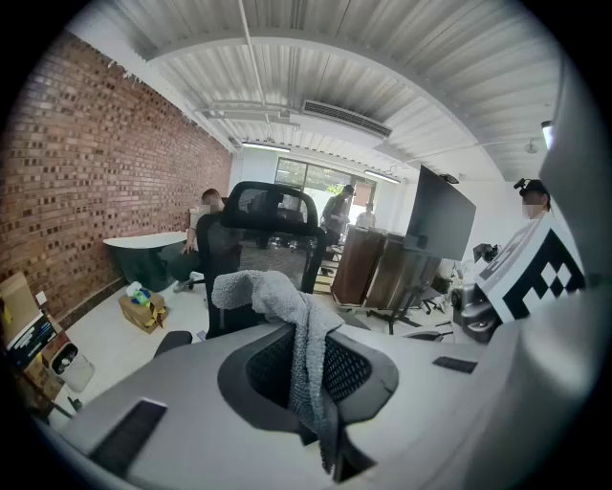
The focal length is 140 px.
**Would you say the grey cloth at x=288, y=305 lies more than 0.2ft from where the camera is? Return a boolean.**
true

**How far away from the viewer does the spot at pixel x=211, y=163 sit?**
8.2ft

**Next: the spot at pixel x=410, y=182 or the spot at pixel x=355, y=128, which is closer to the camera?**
the spot at pixel x=355, y=128

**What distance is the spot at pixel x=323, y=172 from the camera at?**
12.2ft

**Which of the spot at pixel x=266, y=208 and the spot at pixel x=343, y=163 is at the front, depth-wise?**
the spot at pixel x=266, y=208

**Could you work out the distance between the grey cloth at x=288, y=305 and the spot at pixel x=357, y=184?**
14.4ft

